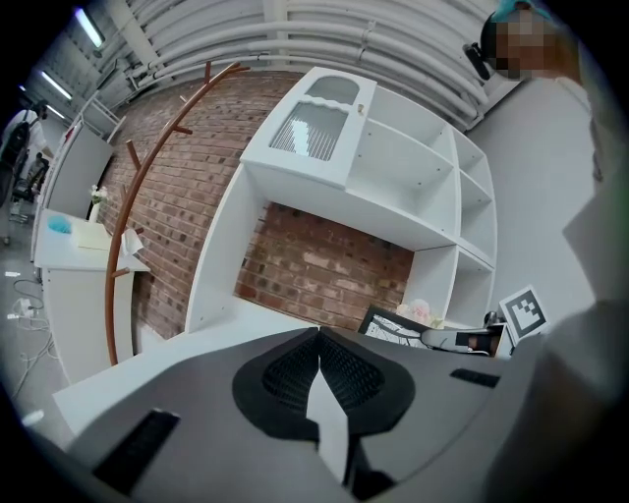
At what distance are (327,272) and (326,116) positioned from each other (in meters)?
0.604

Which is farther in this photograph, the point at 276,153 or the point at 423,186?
the point at 423,186

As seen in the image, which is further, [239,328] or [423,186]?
[423,186]

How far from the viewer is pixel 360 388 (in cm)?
6.3

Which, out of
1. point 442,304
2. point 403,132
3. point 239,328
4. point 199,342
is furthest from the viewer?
point 403,132

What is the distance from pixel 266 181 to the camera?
43.8 centimetres

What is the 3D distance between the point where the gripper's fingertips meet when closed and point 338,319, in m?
0.599

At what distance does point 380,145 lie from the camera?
490 millimetres

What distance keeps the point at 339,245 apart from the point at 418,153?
1.666 feet

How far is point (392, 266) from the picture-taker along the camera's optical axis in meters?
0.682

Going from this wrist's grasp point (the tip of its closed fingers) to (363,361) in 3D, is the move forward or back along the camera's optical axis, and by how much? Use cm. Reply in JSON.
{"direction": "back", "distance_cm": 4.7}

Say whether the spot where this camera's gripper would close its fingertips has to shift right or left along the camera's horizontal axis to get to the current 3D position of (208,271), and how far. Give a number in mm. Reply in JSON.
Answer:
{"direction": "left", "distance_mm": 315}

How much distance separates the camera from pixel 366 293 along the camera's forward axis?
0.664m

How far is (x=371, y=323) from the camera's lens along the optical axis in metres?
0.271

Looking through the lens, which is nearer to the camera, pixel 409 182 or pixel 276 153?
pixel 276 153

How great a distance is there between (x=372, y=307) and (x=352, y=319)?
0.421m

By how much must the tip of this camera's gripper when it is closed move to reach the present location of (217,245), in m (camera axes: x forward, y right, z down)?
(0.264, -0.290, -0.077)

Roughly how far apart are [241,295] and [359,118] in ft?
2.764

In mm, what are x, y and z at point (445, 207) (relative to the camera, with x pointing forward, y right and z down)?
(445, 482, -172)

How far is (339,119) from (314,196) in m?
0.279

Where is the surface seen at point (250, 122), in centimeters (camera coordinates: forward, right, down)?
(71.3, -42.7, -83.3)

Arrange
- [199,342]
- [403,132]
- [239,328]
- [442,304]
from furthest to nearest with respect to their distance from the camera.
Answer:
[403,132] → [239,328] → [442,304] → [199,342]

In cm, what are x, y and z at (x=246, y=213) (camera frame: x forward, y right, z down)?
(47.8, -24.7, -13.8)

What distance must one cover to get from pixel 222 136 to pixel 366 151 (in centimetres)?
87.2

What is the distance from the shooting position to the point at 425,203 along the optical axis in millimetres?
579

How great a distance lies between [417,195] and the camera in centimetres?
64.4

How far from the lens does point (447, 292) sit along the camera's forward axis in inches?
14.53
